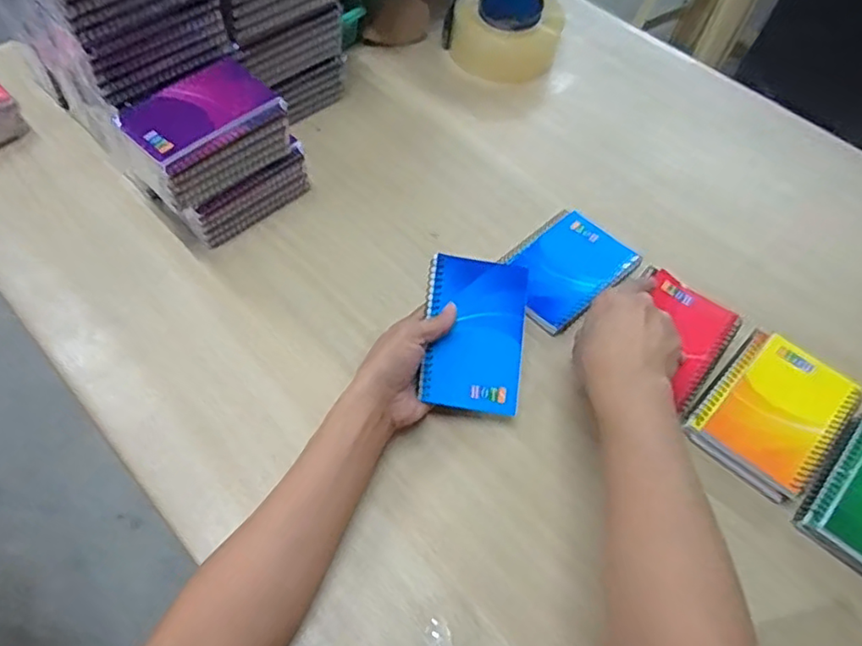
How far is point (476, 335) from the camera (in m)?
0.493
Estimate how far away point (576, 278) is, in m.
0.562
